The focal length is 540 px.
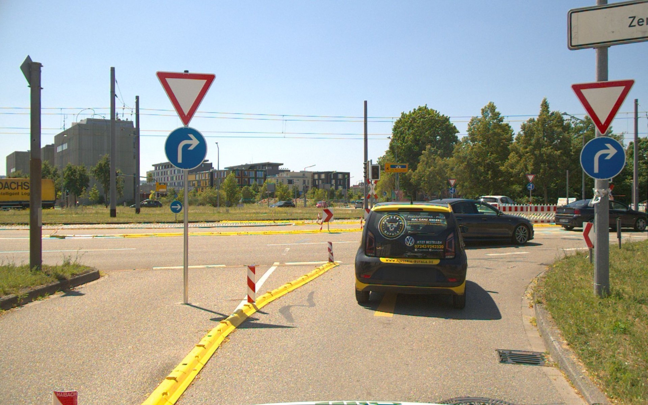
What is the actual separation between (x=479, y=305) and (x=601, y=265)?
172 inches

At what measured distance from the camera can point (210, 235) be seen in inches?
806

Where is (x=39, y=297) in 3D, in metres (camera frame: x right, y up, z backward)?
(-4.32, -1.40, -8.12)

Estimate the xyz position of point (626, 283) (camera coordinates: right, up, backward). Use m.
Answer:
(4.68, -1.27, -8.59)

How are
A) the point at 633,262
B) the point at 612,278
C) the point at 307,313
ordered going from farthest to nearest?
1. the point at 633,262
2. the point at 612,278
3. the point at 307,313

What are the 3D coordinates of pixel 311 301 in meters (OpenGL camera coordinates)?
(-0.26, -1.46, -8.17)

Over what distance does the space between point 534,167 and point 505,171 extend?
10.6 ft

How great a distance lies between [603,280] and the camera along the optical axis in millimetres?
9238

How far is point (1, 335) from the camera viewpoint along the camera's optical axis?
6.02 m

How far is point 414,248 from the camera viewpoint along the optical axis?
24.6ft

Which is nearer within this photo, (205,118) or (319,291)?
(205,118)

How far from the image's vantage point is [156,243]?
17326 millimetres

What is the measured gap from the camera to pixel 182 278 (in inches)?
408

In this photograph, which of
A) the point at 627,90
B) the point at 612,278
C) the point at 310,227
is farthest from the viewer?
the point at 310,227

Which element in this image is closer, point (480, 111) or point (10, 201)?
point (10, 201)

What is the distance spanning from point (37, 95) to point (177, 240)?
28.5ft

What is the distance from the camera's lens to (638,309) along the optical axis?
7.00 metres

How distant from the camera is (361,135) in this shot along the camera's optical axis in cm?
3837

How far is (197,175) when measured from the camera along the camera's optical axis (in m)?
8.47

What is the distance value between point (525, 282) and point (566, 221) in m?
17.4

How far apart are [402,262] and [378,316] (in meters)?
0.76

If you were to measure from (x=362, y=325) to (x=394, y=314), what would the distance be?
732mm
